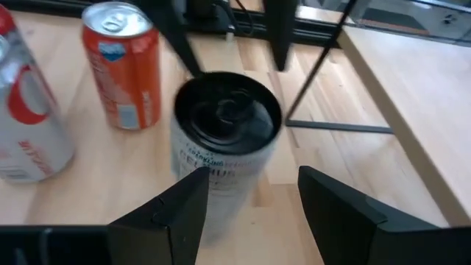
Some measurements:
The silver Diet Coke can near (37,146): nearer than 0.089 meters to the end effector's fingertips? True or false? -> false
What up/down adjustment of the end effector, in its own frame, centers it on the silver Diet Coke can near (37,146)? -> down: 0.022 meters
